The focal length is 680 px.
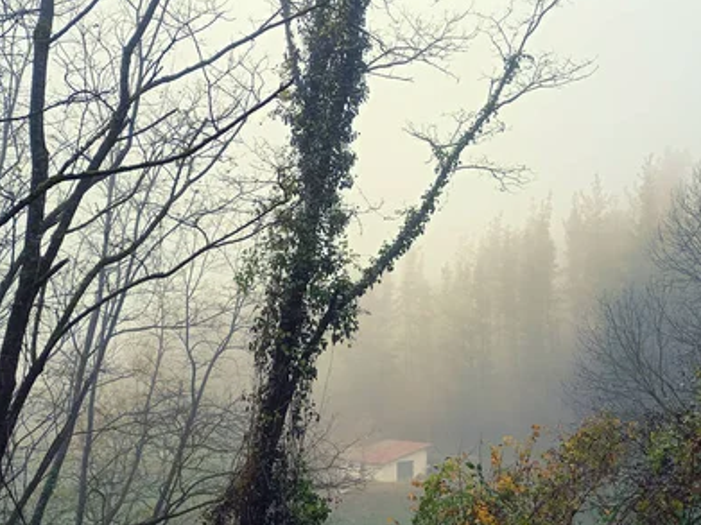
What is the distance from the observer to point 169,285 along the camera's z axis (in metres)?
13.1

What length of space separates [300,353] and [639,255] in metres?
24.8

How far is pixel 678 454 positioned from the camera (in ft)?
21.1

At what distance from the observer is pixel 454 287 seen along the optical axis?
38.4 metres

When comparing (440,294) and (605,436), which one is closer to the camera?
(605,436)

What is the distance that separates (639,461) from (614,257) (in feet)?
88.5

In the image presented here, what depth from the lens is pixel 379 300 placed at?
3602 cm

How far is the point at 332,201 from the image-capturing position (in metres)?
7.64

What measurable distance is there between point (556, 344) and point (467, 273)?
6790mm

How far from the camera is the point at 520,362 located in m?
35.1

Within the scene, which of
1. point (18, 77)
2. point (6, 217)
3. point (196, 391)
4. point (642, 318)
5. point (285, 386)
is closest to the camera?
point (6, 217)

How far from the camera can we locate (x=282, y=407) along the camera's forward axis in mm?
7201

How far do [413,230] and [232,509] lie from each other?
367 cm

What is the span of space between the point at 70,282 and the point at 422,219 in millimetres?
6069

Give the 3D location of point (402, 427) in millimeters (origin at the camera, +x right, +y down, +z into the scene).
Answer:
(2747, 8664, 35277)

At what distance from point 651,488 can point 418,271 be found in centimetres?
3397

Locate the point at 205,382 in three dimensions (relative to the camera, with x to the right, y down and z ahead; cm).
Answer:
(-263, 220, 1264)

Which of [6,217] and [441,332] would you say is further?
[441,332]

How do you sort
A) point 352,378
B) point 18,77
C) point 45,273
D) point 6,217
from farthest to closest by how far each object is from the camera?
point 352,378, point 18,77, point 45,273, point 6,217

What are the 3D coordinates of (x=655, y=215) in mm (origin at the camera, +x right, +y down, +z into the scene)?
(13532, -2078, 29327)

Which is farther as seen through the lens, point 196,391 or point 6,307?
point 196,391

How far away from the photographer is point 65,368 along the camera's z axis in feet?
38.1

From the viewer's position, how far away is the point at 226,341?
12891 millimetres
